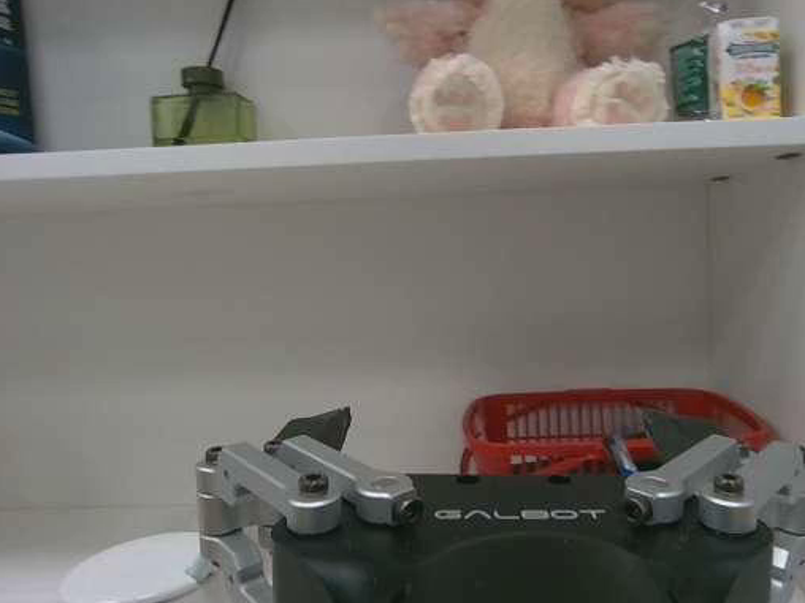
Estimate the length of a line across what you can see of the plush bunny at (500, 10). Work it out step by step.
Real size ~ 21.4 cm
Opposite edges: (379, 16), (645, 4)
Size in pixels = sqrt((645 - 379)**2 + (16 - 4)**2) = 266 px
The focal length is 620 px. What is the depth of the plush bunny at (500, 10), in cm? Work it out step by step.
Distance = focal length * real size / size in pixels = 620 * 21.4 / 266 = 49.9 cm
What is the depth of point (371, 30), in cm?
59.7
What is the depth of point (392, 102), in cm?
60.6
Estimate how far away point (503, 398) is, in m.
0.599
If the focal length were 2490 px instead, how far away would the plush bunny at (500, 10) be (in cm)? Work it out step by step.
Distance = focal length * real size / size in pixels = 2490 * 21.4 / 266 = 200.3 cm
